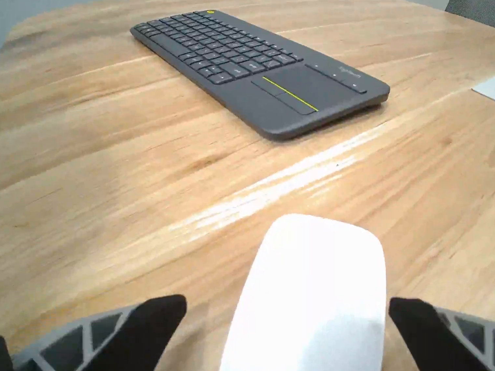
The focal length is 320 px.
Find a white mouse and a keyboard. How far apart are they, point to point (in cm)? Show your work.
White mouse: at (301, 356), depth ≈ 11.9 cm
Keyboard: at (281, 86), depth ≈ 27.5 cm
Gap across the image ≈ 16.8 cm
Depth gap = 27.5 − 11.9 = 15.6 cm
Straight-line distance = √(gap across the image² + depth gap²) = √(16.8² + 15.6²) = 22.9 cm
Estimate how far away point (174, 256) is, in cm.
15.6
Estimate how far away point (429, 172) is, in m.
0.23
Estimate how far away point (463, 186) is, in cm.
21.8
